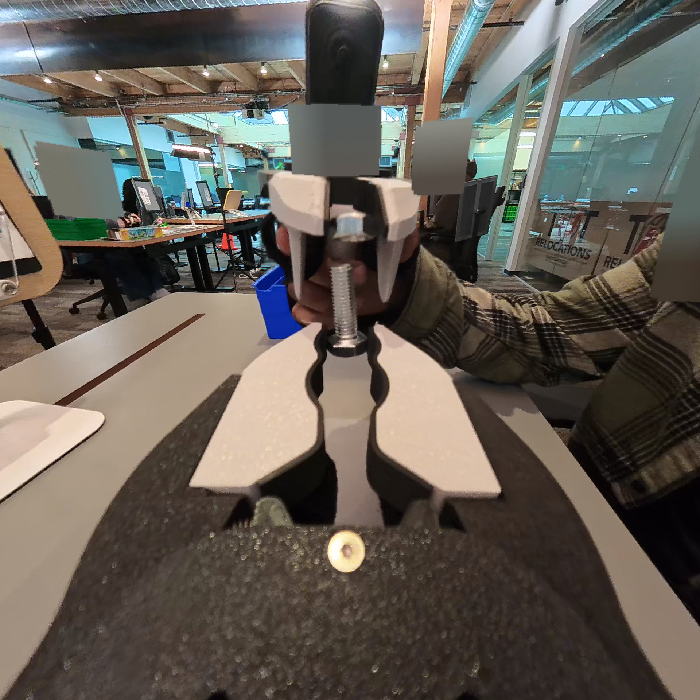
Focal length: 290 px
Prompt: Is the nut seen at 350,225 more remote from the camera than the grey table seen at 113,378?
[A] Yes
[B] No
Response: B

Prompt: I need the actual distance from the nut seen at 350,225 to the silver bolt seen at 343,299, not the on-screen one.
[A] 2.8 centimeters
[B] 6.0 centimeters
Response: A

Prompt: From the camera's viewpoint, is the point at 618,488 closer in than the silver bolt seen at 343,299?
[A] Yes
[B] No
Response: B

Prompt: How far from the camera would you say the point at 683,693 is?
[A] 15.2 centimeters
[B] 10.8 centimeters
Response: A

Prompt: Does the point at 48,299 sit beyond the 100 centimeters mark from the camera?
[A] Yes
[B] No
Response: A

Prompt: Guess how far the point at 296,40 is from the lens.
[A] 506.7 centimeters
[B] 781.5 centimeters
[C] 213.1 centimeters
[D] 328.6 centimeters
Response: D

